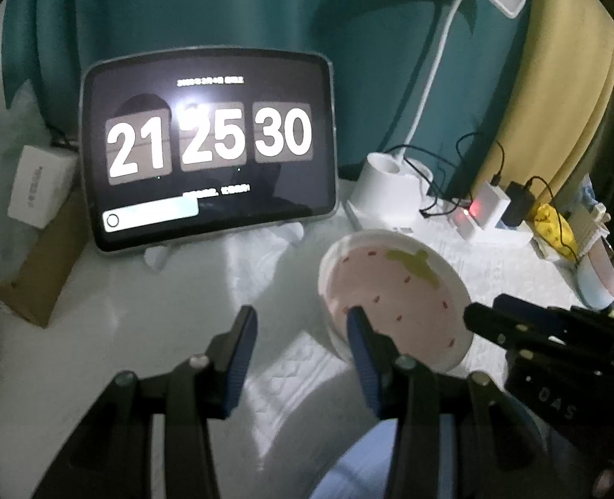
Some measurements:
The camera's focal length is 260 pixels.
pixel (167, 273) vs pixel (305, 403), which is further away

Pixel (167, 273).

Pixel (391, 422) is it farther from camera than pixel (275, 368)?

Nope.

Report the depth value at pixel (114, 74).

~13.6cm.

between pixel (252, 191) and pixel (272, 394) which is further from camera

Pixel (252, 191).

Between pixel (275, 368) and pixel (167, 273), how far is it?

~12.1cm.

